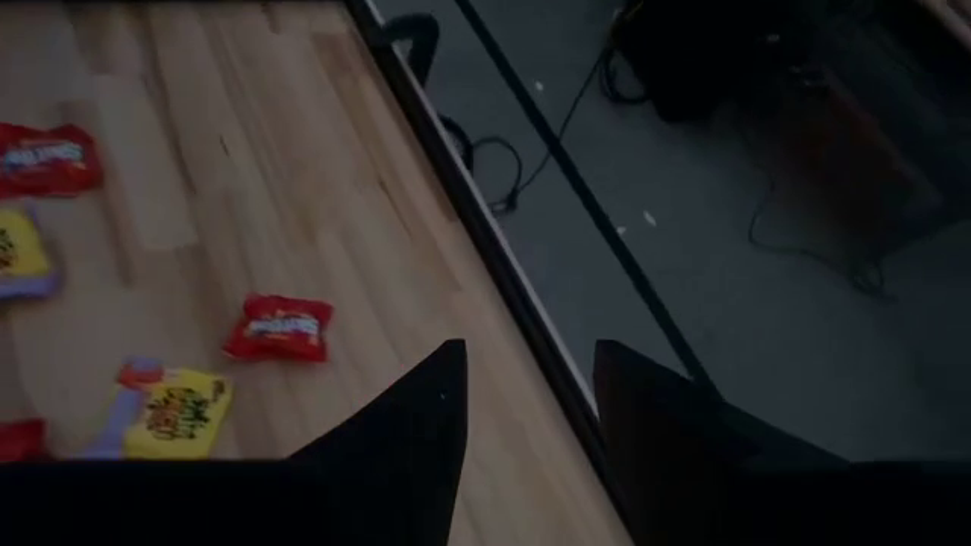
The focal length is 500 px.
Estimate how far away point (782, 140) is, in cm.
258.1
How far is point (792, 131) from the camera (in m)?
2.535
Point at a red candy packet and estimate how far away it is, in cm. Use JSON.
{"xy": [278, 332], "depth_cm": 41.2}
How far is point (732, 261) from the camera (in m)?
2.028
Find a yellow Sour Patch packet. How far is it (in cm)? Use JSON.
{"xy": [173, 433], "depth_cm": 36.0}
